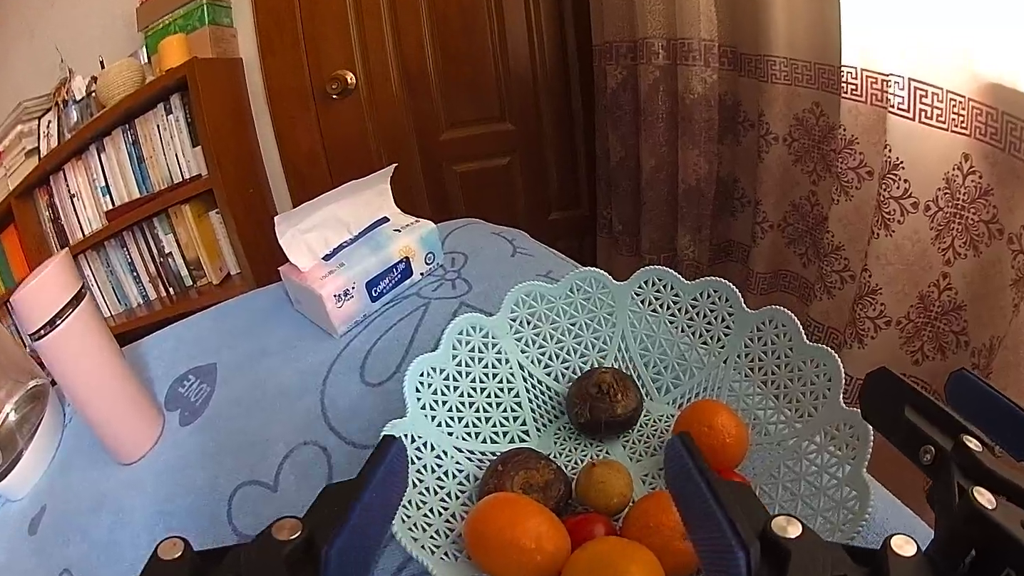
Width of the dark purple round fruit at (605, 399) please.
41 millimetres
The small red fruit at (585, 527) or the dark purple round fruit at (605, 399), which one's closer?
the small red fruit
